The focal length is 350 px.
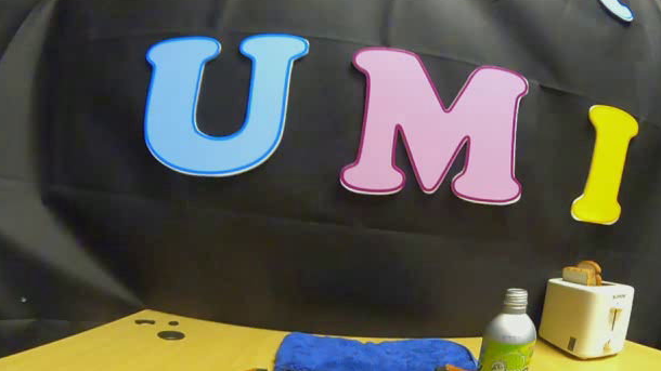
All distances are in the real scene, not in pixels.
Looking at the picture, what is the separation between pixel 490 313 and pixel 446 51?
62.8 centimetres

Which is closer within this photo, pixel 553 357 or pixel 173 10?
pixel 553 357

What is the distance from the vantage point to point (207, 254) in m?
0.644

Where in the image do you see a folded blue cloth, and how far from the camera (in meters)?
(375, 357), 0.494 meters

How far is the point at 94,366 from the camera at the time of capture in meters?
0.352

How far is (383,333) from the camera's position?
2.058 ft

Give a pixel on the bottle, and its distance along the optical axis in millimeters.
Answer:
[507, 341], 296 millimeters

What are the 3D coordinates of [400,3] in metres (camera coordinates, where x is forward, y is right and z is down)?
(0.646, 0.142, -0.451)

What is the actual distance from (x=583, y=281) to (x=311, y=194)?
580 mm

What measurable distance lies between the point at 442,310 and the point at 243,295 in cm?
40.4

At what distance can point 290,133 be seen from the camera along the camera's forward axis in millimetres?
636

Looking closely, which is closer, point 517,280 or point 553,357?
point 553,357

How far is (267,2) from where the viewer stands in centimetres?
64.4

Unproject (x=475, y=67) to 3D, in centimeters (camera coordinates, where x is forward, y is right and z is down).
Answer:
(64.2, 29.4, -28.7)

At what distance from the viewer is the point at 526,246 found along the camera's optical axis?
0.619 metres

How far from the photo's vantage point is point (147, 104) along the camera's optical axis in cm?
61.7

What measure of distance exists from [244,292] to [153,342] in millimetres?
218

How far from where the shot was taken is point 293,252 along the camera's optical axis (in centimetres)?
63.7
